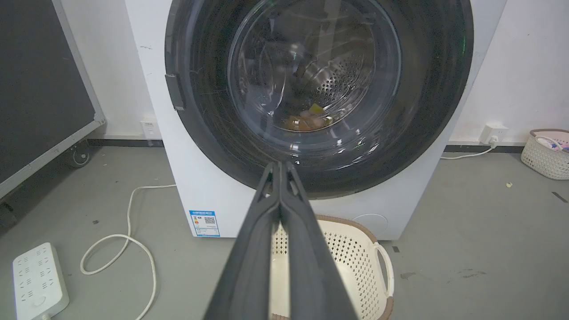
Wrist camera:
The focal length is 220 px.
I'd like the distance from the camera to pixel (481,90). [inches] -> The depth is 36.5 in.
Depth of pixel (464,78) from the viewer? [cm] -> It's roughly 33.4 cm from the lens.
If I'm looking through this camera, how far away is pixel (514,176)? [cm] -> I'd say 93.8 cm.
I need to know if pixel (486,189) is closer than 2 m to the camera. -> Yep.
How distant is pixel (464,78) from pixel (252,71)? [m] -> Around 0.362 m, point to point.
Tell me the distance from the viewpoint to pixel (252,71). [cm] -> Depth: 41.9 cm.
